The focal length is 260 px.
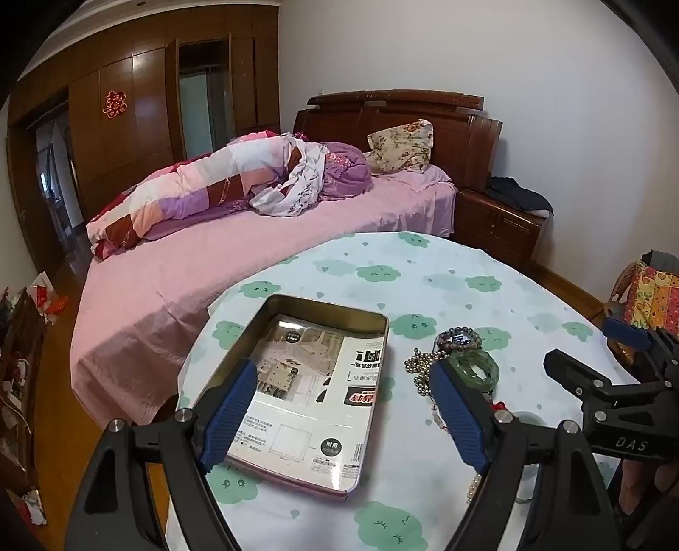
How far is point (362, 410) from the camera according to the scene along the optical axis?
242mm

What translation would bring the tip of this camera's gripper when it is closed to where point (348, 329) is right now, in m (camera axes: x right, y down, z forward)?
(0.008, 0.013, 0.196)

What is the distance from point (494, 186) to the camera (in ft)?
4.242

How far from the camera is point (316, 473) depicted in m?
0.188

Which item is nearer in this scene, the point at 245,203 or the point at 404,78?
the point at 245,203

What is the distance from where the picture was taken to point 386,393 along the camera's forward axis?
0.262 meters

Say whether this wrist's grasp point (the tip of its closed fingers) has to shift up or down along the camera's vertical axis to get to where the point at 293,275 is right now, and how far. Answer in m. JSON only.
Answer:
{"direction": "up", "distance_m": 0.062}

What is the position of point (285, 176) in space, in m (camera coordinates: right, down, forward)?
(-0.257, -0.530, 1.090)

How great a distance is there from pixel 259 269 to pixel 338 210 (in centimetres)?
47.5

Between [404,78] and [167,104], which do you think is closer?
[404,78]

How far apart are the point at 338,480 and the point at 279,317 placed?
0.218 meters

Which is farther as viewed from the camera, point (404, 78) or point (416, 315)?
point (404, 78)

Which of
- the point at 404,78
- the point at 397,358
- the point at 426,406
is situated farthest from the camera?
the point at 404,78

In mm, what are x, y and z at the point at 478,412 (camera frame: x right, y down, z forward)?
(46, 40, 72)

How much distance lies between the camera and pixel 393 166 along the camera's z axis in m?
1.420

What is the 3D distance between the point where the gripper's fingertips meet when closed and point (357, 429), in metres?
0.137

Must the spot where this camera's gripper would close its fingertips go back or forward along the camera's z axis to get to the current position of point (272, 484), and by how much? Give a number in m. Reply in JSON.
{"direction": "forward", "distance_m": 0.045}

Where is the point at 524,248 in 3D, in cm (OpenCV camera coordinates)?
(97.3, -23.4, 113.1)

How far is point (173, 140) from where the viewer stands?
2075mm

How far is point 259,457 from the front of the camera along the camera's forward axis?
19.3 centimetres

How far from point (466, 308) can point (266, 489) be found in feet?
1.135

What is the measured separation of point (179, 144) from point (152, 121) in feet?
1.623

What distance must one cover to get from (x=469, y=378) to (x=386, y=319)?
114 mm

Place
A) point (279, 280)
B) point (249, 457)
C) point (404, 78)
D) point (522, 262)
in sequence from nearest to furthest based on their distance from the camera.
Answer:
1. point (249, 457)
2. point (279, 280)
3. point (522, 262)
4. point (404, 78)

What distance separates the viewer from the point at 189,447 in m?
0.056

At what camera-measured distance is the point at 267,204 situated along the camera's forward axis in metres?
1.010

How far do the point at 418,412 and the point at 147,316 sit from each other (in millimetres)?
695
